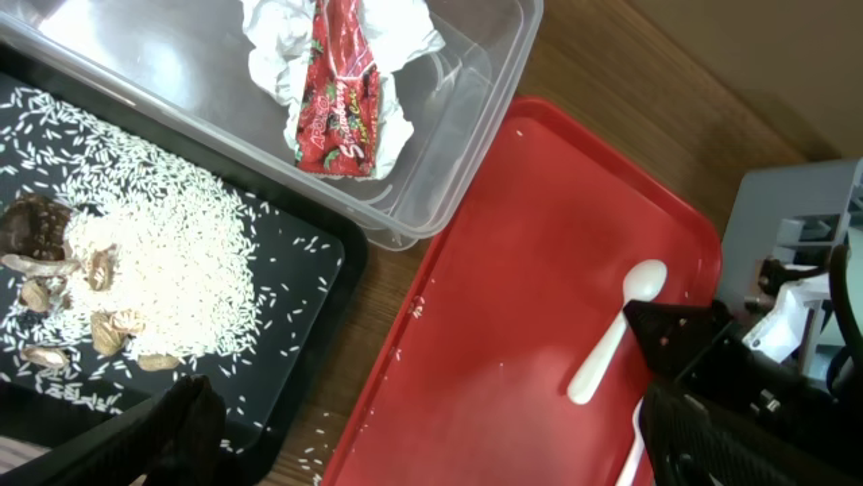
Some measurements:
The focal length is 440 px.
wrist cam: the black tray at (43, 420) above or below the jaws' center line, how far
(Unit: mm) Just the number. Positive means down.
+140
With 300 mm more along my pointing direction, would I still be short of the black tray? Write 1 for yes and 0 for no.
0
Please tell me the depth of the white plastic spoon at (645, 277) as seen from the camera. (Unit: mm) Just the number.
422
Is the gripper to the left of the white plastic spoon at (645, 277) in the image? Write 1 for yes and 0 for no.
1
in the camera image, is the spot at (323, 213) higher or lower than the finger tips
higher
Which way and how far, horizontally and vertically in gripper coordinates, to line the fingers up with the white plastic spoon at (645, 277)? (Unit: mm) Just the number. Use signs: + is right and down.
(+207, +142)
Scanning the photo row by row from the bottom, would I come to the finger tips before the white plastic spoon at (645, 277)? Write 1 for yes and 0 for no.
1
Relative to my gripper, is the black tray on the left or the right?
left
